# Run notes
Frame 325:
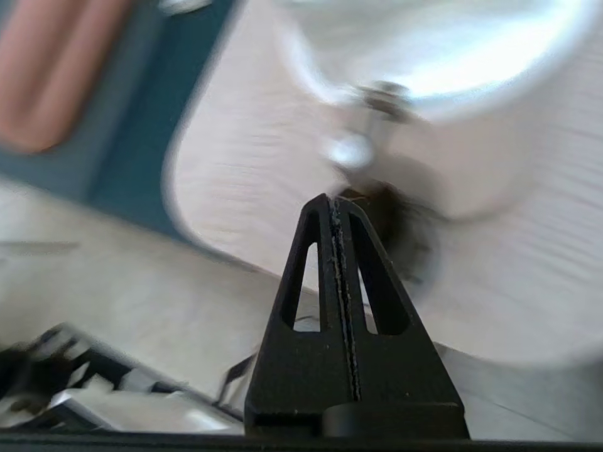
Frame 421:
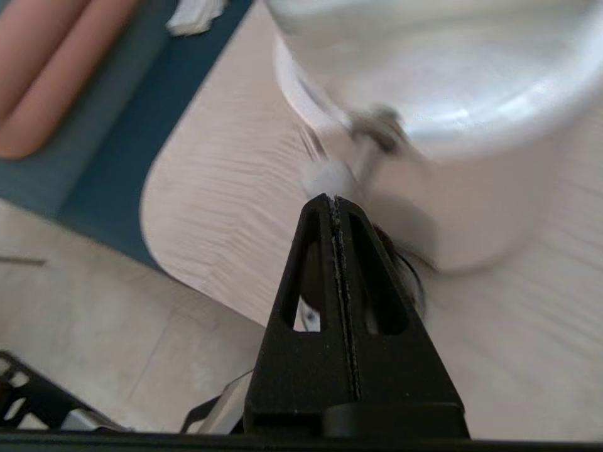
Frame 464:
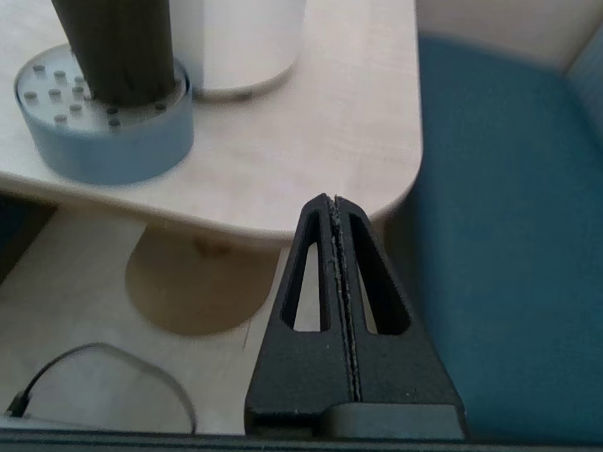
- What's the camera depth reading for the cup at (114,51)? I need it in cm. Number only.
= 24.7
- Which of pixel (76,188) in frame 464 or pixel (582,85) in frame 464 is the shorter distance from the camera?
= pixel (76,188) in frame 464
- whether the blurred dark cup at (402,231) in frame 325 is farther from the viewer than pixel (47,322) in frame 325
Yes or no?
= No
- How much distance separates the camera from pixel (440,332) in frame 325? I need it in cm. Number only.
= 43.7
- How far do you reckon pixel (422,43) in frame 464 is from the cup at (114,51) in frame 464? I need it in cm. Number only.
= 113.6
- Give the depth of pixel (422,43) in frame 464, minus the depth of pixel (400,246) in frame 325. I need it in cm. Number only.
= 73.1
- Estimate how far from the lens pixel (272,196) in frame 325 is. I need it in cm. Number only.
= 56.3
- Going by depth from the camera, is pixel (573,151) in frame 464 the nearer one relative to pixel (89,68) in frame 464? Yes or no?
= No
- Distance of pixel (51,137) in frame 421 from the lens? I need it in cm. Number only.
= 103.8
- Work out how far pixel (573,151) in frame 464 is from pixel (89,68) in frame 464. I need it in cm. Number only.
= 103.2
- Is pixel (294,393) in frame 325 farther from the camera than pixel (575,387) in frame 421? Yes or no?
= No
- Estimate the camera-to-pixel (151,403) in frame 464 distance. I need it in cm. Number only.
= 86.1
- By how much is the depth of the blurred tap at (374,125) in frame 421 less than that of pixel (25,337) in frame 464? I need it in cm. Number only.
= 68.8
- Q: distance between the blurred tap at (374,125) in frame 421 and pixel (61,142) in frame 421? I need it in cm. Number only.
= 109.8
